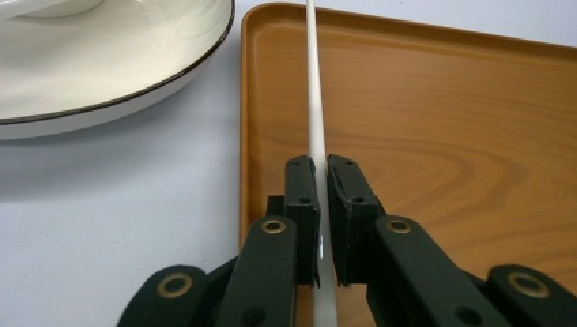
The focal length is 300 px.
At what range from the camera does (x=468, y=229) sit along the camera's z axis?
0.438ft

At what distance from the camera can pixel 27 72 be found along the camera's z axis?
0.132 metres

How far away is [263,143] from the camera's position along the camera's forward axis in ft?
0.454

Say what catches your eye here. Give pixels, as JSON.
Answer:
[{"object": "chopstick", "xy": [313, 102]}]

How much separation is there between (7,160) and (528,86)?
314 mm

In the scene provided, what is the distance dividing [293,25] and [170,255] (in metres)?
0.166

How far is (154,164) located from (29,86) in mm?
66

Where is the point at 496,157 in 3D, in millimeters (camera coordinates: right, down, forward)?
(117, -4, 166)

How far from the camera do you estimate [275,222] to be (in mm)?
72

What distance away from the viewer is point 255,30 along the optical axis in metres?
0.186

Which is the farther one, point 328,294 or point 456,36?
point 456,36

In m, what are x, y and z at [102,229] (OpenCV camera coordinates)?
(-0.067, 0.024, 0.106)

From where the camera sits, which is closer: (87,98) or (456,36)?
(87,98)

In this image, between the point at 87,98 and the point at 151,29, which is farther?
the point at 151,29

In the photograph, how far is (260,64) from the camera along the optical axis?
171 mm

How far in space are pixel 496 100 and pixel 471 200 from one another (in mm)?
99

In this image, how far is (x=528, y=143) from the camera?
179 mm

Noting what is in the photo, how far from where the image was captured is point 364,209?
75mm
